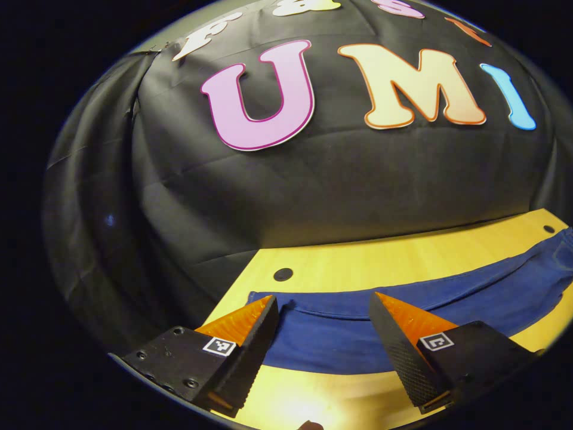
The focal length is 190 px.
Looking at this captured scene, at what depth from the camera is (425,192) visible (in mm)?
361

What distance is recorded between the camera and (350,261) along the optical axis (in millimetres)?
431

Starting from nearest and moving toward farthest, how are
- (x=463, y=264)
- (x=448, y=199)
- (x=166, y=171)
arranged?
(x=463, y=264) < (x=448, y=199) < (x=166, y=171)

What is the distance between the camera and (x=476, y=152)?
26.3 cm

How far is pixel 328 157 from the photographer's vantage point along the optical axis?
38.9 centimetres

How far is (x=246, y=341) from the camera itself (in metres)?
0.08

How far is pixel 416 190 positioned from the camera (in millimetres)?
366

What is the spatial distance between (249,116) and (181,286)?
2.194ft

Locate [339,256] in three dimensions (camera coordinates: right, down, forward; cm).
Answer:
(13.2, 12.1, 46.0)

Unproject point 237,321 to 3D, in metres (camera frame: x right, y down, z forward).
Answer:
(-0.035, 0.076, 0.104)

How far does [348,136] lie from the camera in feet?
1.16

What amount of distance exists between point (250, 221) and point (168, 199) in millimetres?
283

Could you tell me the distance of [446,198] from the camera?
0.35 metres

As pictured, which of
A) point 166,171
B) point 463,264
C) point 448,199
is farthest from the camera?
point 166,171

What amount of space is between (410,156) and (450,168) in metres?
0.12

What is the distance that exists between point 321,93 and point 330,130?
9.8cm

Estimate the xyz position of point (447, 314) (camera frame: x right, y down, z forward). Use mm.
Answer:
(220, 165, 161)

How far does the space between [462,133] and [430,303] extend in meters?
0.42

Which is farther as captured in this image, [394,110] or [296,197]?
[296,197]

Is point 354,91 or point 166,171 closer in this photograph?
point 354,91

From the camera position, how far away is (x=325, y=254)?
1.596 ft

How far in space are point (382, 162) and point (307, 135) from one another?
175mm
